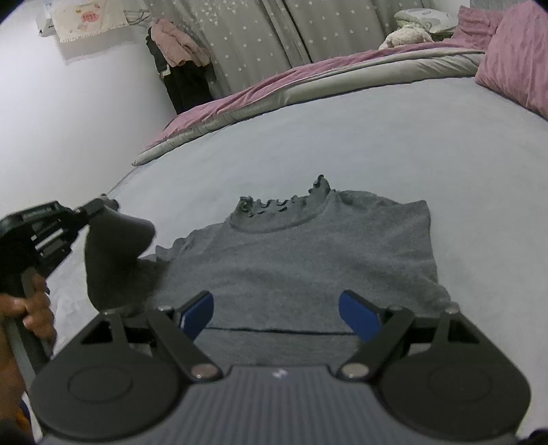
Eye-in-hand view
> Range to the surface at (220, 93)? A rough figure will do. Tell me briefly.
Around 224 centimeters.
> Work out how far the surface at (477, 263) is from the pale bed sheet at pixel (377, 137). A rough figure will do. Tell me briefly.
Somewhere around 31 centimeters.
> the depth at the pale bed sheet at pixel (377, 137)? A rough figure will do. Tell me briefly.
Around 40 centimeters.
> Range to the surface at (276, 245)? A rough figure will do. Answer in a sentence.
The depth is 28 centimeters.
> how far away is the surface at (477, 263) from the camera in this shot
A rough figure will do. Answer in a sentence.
The camera is 17 centimeters from the surface at (477, 263).
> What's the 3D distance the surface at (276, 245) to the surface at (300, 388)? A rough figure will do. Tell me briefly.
roughly 23 centimeters
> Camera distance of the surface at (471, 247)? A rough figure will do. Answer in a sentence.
The depth is 18 centimeters.
